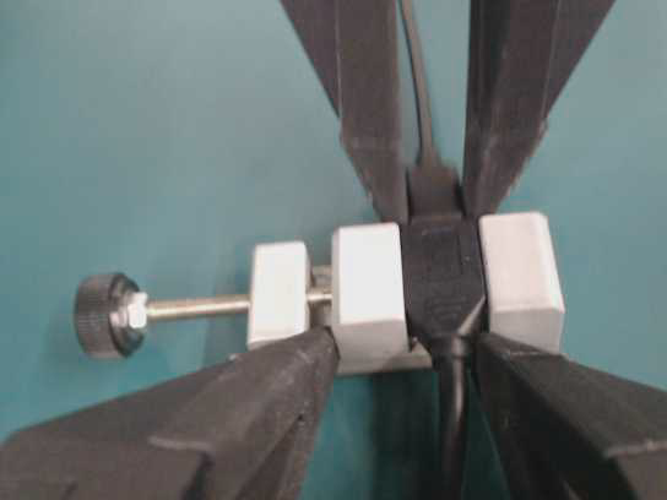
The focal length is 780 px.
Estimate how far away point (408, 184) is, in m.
0.173
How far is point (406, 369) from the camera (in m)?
0.167
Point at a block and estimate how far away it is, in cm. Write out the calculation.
Pixel: (521, 275)
Opposite edges: (486, 287), (558, 280)
Apparent span = sqrt((558 - 486)**2 + (287 - 280)**2) = 72 px
True span ~ 1.4 cm
Distance from the camera = focal length * true span / apparent span = 780 * 1.4 / 72 = 15.2 cm
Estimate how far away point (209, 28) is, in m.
0.233
